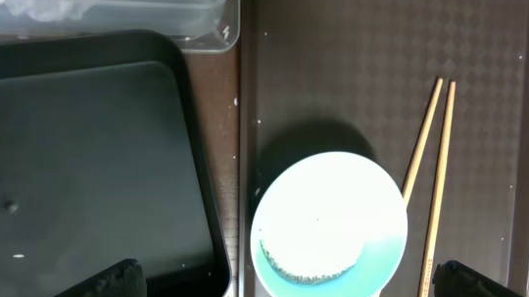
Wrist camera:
[INFO] side shift to align with the black tray at pixel (89, 161): left by 14.1 centimeters
[INFO] estimated depth of the black tray at pixel (89, 161): 22.4 centimeters
[INFO] sideways move to the brown tray at pixel (349, 48): right by 5.1 centimeters
[INFO] Tool tip up/down in camera frame to the brown tray at pixel (349, 48): up
